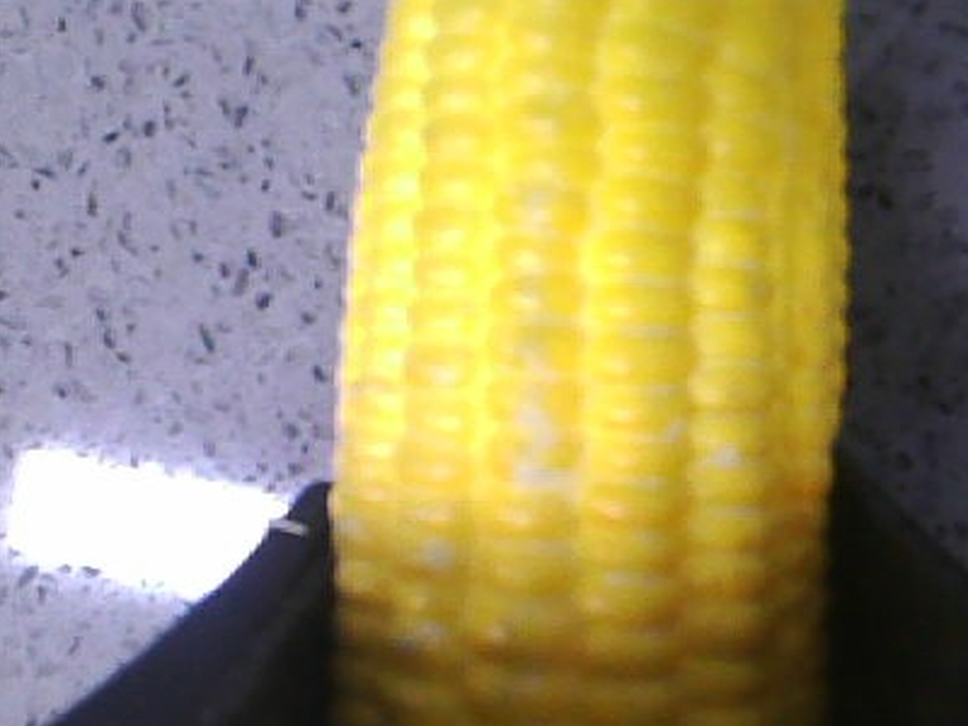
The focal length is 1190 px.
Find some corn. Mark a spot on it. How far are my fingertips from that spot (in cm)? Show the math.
Where the fingertips would meet: at (594, 567), depth ~ 11.7 cm
Corn: at (596, 173), depth ~ 9.2 cm
Forward = object depth - fingertip depth = 9.2 - 11.7 = -2.5 cm
Right of the fingertips ~ 0.0 cm
Down from the fingertips ~ -3.7 cm
Total distance = sqrt(forward**2 + right**2 + down**2) = sqrt((-2.5)**2 + 0.0**2 + (-3.7)**2) = 4.5 cm
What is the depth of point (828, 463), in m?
0.10
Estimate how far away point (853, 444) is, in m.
0.14
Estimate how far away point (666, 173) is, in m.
0.09
